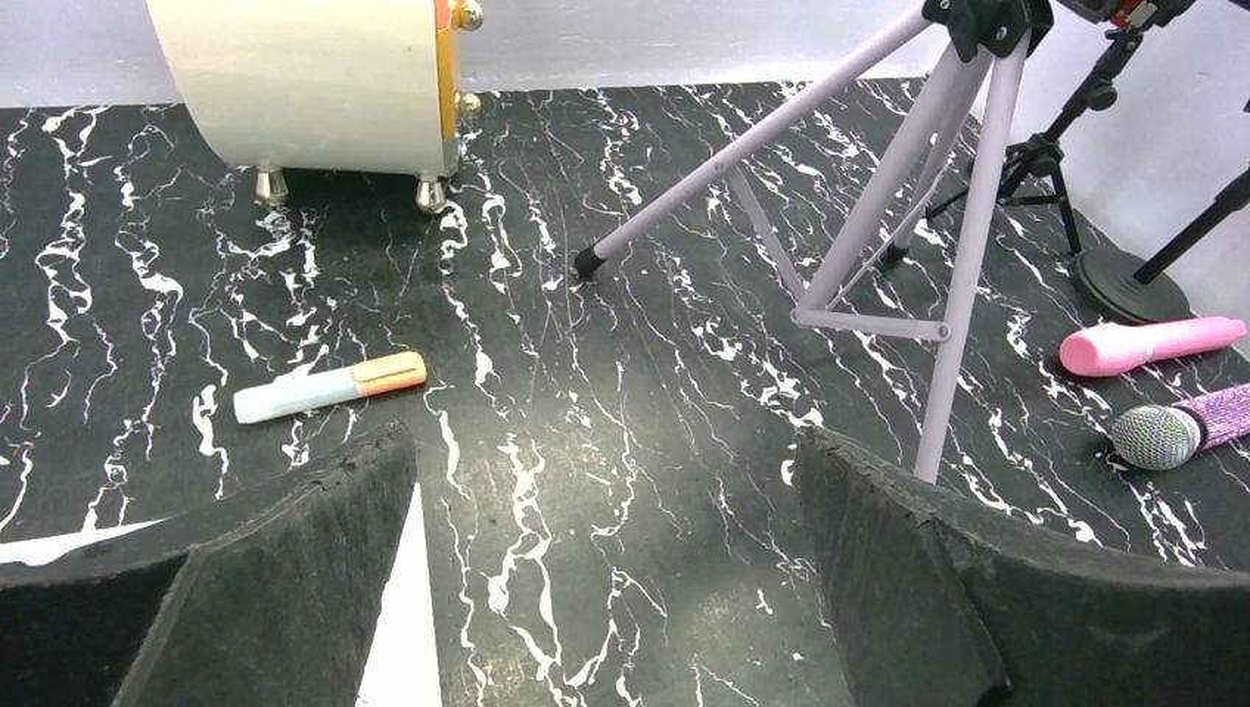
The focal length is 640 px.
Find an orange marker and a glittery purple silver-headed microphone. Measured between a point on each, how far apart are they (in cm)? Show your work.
Orange marker: at (288, 396), depth ≈ 40.4 cm
Glittery purple silver-headed microphone: at (1160, 435), depth ≈ 47.7 cm
Difference across the image ≈ 62.3 cm
Depth difference = 47.7 − 40.4 = 7.3 cm
Straight-line distance = √(difference across the image² + depth difference²) = √(62.3² + 7.3²) = 62.7 cm
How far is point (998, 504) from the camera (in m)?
0.463
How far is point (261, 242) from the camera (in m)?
0.494
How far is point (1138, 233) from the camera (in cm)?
72.5
